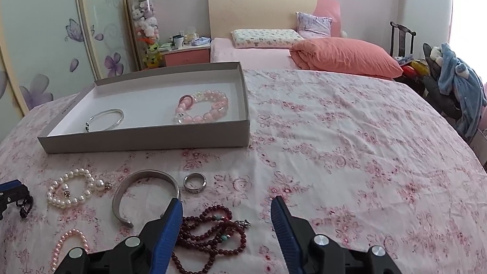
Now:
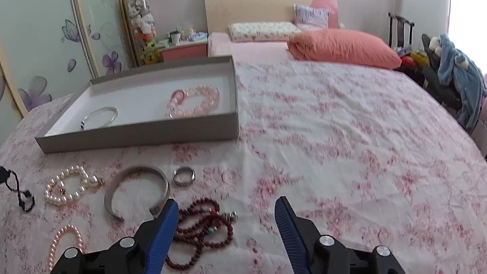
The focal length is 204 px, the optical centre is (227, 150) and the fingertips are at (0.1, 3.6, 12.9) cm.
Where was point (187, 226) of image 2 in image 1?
[200, 233]
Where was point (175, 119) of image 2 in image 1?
[184, 125]
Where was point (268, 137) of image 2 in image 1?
[277, 145]
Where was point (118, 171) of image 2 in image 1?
[125, 175]
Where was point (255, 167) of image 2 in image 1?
[266, 175]
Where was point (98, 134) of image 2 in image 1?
[103, 136]
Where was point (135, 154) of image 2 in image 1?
[143, 159]
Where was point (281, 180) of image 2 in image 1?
[291, 188]
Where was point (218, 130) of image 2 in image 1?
[228, 138]
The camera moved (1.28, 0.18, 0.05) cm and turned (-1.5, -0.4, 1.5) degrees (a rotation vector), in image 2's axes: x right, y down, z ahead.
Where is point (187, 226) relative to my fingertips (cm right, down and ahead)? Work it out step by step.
In image 1: (200, 233)
Lens distortion: small
Corrected for the turn = (200, 233) rotated by (1.5, 0.4, -1.5) degrees = (204, 227)
Shift in x = 204 - 187 = 17 px
Pixels from centre = 204 - 227 = -23 px
Depth = (focal length · move right - pixels from centre · move ahead) / shift = (204 · 1.28 - (-23) · 0.05) / 17 = (261.12 - (-1.15)) / 17 = 262.27 / 17 = 15.4 cm
Right of the camera ≈ -3.2 cm
Down from the camera ≈ 6.1 cm
Offset = (right, down, depth) - fingertips = (-3.2, 6.1, 15.4) - (0.1, 3.6, 12.9) = (-3.3, 2.5, 2.5) cm
Is that point where the fingertips would close? no
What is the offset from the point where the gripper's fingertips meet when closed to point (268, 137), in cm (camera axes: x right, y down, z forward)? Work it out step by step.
In image 1: (277, 145)
Lens distortion: too large to triangulate
Estimated depth ≈ 22.6 cm
Right of the camera = (x - centre x) · depth / focal length = (268 - 227) · 22.6 / 204 = 4.5 cm
Down from the camera = (y - centre y) · depth / focal length = (137 - 150) · 22.6 / 204 = -1.4 cm
Offset = (right, down, depth) - fingertips = (4.5, -1.4, 22.6) - (0.1, 3.6, 12.9) = (4.4, -5.0, 9.7) cm
Is that point where the fingertips would close? no
